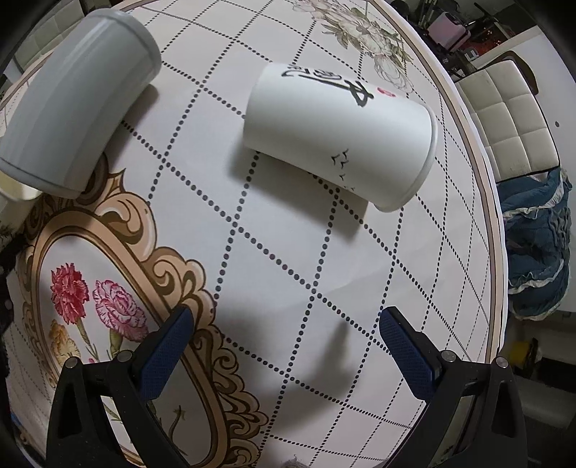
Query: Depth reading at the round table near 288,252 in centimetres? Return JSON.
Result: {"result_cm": 13.5}
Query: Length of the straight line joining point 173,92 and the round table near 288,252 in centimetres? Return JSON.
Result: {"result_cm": 14.3}
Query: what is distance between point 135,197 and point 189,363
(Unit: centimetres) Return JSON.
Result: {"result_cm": 11.1}
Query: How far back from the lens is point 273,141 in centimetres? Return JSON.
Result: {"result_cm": 9.9}
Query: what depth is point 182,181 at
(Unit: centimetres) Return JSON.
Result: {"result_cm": 12.1}
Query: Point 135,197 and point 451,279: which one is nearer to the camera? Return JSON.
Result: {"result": "point 135,197"}
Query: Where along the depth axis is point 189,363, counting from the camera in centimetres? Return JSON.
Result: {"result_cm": 11.9}
